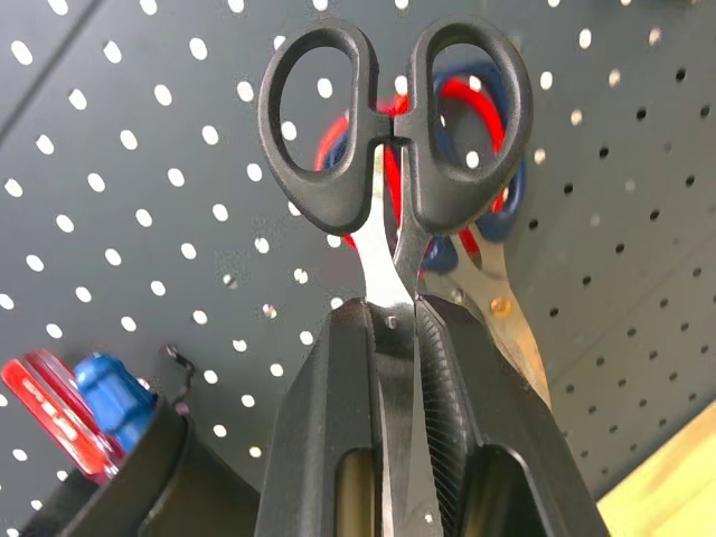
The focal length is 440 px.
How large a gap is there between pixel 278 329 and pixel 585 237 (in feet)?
0.528

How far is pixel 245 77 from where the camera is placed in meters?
0.176

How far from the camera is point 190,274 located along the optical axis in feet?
0.666

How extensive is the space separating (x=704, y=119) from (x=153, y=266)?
10.41 inches

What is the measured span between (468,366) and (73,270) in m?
0.196

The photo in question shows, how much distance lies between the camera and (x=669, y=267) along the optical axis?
233mm

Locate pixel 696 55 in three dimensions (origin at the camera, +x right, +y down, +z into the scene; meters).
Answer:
(0.149, -0.095, 0.190)

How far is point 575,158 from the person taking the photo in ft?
0.663

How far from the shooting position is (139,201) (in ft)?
0.621

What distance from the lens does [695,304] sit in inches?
9.69

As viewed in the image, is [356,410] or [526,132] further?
[526,132]

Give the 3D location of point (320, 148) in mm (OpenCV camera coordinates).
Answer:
(-16, -51, 184)

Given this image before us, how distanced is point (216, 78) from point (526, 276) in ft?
0.564

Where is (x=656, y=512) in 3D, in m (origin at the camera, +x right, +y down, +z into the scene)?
(0.185, 0.151, 0.268)

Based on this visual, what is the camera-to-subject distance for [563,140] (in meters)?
0.198

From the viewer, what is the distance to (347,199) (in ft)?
0.323

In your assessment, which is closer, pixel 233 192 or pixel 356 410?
pixel 356 410

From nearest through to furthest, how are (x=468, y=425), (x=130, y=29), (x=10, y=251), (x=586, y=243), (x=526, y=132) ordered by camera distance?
(x=468, y=425)
(x=526, y=132)
(x=130, y=29)
(x=10, y=251)
(x=586, y=243)

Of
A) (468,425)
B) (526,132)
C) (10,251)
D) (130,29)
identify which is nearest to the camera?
(468,425)

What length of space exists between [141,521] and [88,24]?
0.625 feet

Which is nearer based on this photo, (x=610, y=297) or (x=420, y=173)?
(x=420, y=173)

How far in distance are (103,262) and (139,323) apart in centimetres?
3.4

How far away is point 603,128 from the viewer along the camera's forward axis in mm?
198
